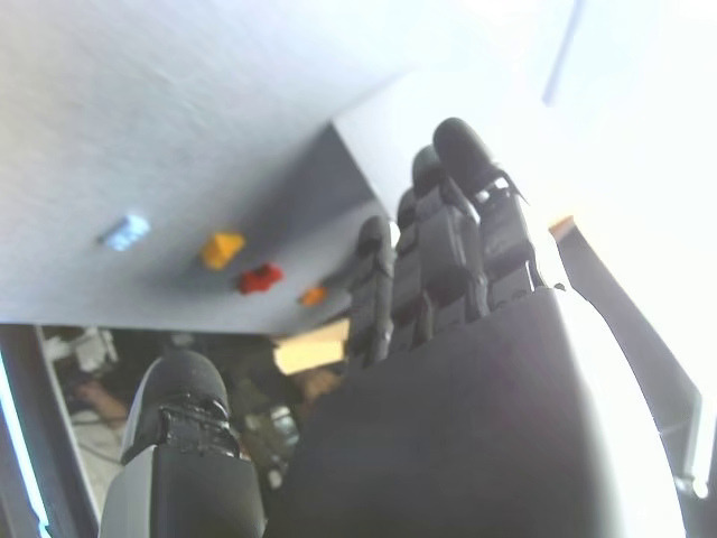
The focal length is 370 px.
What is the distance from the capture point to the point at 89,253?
303mm

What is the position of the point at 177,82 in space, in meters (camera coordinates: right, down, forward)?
(-0.121, -0.120, 0.215)

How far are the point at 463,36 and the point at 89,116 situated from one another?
0.274 meters

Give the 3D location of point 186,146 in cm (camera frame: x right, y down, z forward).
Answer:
(-13.9, -9.8, 25.9)

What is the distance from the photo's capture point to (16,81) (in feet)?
0.565

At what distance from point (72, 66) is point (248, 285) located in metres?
0.329

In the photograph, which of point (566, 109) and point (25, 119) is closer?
point (25, 119)

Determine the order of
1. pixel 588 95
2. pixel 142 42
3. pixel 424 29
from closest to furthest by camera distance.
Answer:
pixel 142 42, pixel 424 29, pixel 588 95

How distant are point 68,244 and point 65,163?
9.0 cm

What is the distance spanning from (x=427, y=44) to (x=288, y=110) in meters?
0.121

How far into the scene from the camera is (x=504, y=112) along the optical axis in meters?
0.277

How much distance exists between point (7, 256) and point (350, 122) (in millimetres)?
274

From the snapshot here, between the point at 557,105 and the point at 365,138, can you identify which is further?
the point at 557,105

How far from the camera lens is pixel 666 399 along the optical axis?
21.60 inches

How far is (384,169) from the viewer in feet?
0.944

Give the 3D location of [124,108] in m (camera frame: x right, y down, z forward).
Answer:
(-0.150, -0.104, 0.212)

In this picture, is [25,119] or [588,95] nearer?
[25,119]

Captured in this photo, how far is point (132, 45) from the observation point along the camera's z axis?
0.609ft

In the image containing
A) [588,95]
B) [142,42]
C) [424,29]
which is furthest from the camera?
[588,95]

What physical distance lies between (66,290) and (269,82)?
0.873 ft

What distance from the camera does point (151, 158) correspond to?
0.253 m

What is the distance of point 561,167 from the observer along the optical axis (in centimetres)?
26.2

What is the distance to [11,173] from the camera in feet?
0.691
